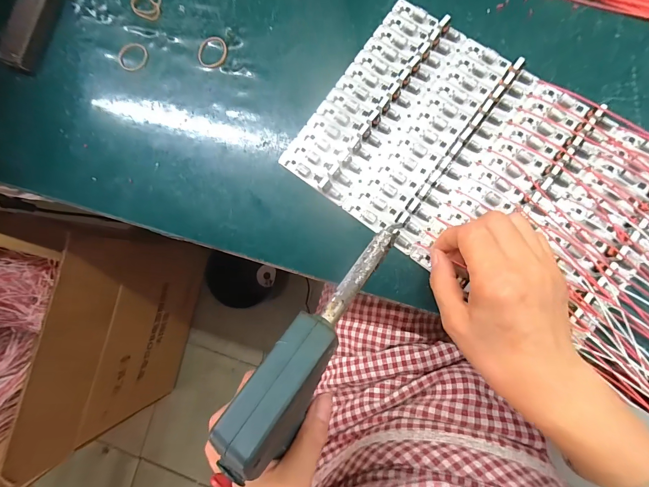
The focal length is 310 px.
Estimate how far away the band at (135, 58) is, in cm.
32.8
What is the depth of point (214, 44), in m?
0.31
